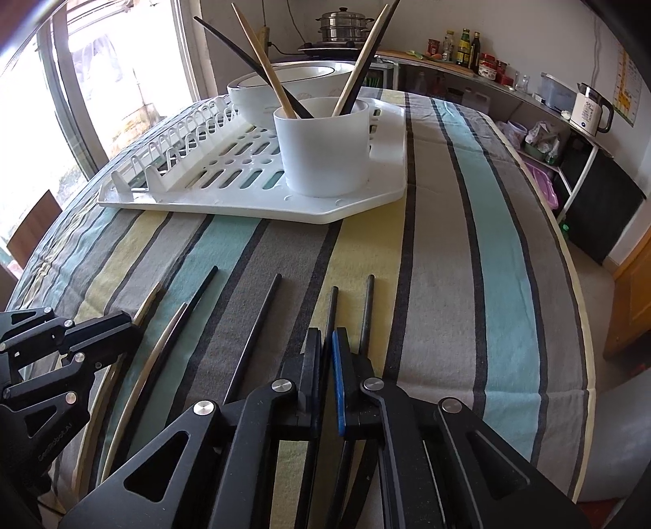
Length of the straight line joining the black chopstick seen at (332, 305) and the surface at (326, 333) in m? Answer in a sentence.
distance from the black chopstick seen at (332, 305) to the surface at (326, 333) is roughly 0.017 m
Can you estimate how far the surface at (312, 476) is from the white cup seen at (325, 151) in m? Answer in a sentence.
The estimated distance from the surface at (312, 476) to the white cup seen at (325, 151) is 0.181 m.
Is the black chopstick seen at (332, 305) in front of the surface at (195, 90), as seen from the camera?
Yes
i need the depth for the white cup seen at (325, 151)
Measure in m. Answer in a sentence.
In this image, the depth of the white cup seen at (325, 151) is roughly 0.145 m.
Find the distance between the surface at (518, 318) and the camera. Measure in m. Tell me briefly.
The depth of the surface at (518, 318) is 0.124 m.
